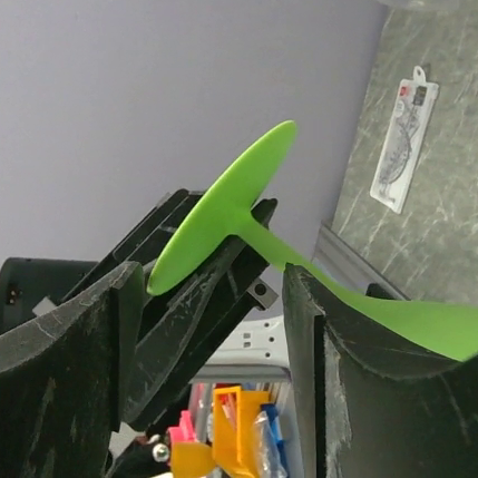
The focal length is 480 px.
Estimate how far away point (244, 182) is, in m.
0.164
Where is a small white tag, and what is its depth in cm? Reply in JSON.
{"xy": [416, 98], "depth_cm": 64.6}
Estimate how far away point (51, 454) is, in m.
0.071
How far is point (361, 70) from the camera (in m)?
0.783
